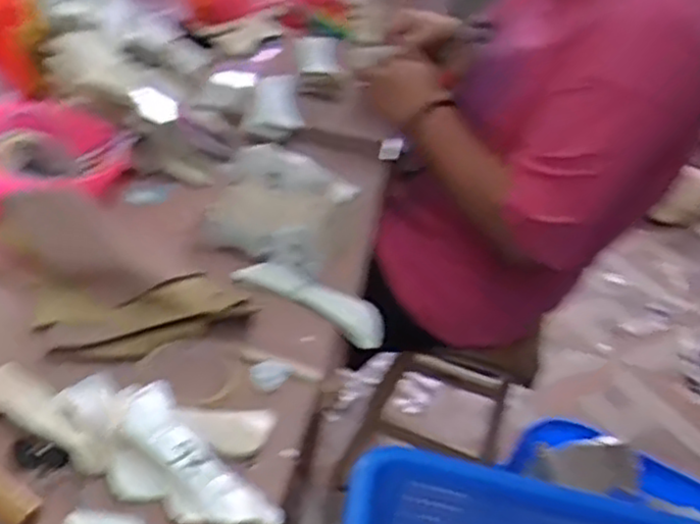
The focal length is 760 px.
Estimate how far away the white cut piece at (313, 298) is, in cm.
84.9
